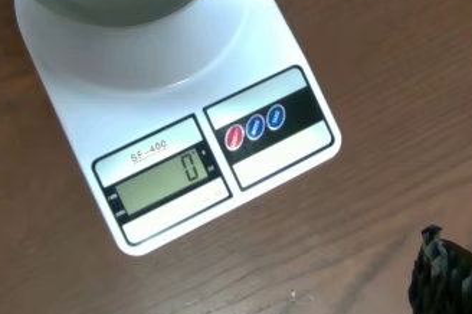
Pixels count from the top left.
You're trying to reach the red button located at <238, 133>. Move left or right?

Easy: right.

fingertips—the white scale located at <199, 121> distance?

Close to 18.8 centimetres.

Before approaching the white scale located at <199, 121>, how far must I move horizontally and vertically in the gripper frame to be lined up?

You'd move 0.1 centimetres right and 6.4 centimetres down.

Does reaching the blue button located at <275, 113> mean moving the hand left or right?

That's right.

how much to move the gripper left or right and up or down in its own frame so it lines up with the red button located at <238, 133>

It's 2.5 centimetres right and 7.1 centimetres down.

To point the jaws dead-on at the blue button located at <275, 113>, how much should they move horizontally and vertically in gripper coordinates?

Shift 4.8 centimetres right and 6.2 centimetres down.

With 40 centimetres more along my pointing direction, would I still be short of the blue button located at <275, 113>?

No

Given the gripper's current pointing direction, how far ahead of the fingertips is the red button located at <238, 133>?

Looks like 17.7 centimetres.

